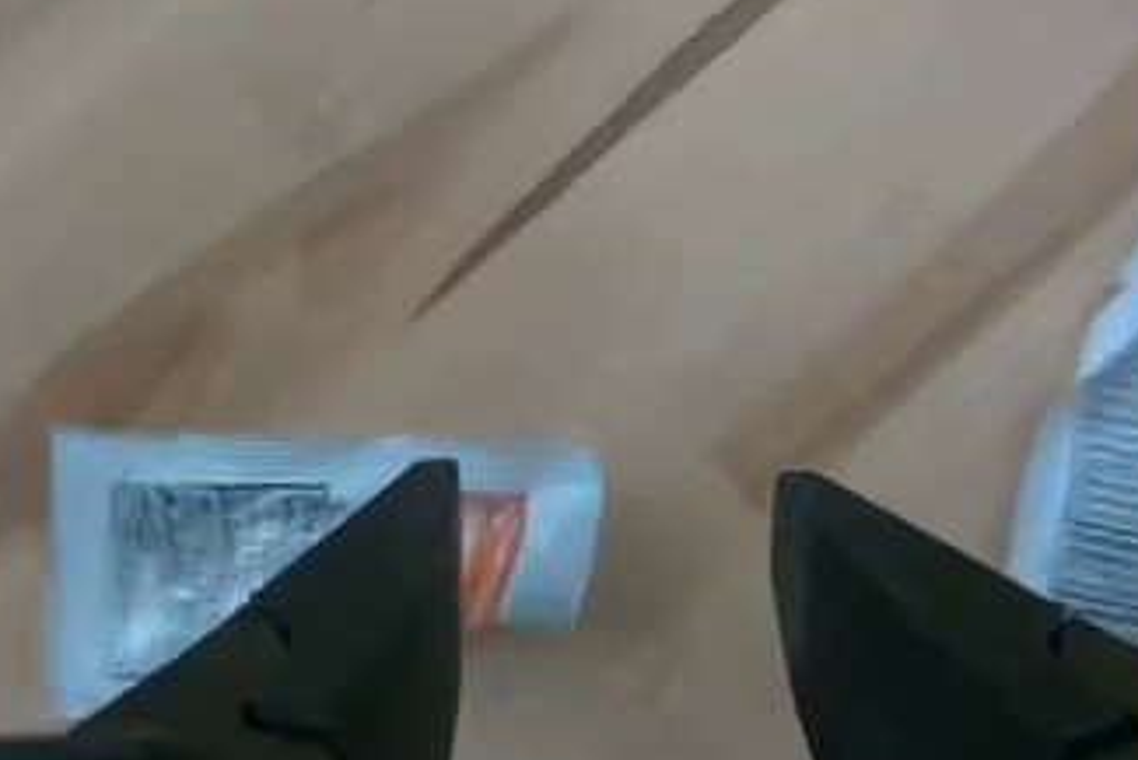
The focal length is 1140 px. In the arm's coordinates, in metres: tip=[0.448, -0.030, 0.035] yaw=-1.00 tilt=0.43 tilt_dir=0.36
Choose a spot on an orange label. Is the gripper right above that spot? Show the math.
Orange label: pixel (495, 513)
Spot straight below the gripper: (598, 500)
Error right in the image ≈ -0.011 m
Error up in the image ≈ -0.001 m
Image right, in the arm's axes = (cos(yaw), sin(yaw)) = (cos(-1.00), sin(-1.00)) = (0.540, -0.841)
Image up, in the arm's axes = (-sin(yaw), cos(yaw)) = (0.841, 0.540)
Move = error right * image right + error up * image up = -0.011 * (0.540, -0.841) + (-0.001) * (0.841, 0.540) = (-0.007, 0.009) m
New position = tip + move = (0.448, -0.030) + (-0.007, 0.009) = (0.441, -0.021) m
Distance to move = sqrt((-0.007)^2 + 0.009^2) = 0.011 m
Lined up (within 0.02 m)? 0.011 < 0.02, so yes
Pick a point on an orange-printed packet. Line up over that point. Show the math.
Orange-printed packet: pixel (190, 513)
Spot straight below the gripper: (598, 500)
Error right in the image ≈ -0.046 m
Error up in the image ≈ -0.001 m
Image right, in the arm's axes = (cos(yaw), sin(yaw)) = (cos(-1.00), sin(-1.00)) = (0.540, -0.841)
Image up, in the arm's axes = (-sin(yaw), cos(yaw)) = (0.841, 0.540)
Move = error right * image right + error up * image up = -0.046 * (0.540, -0.841) + (-0.001) * (0.841, 0.540) = (-0.026, 0.038) m
New position = tip + move = (0.448, -0.030) + (-0.026, 0.038) = (0.422, 0.008) m
Distance to move = sqrt((-0.026)^2 + 0.038^2) = 0.046 m
Already lined up (within 0.02 m)? 0.046 >= 0.02, so no
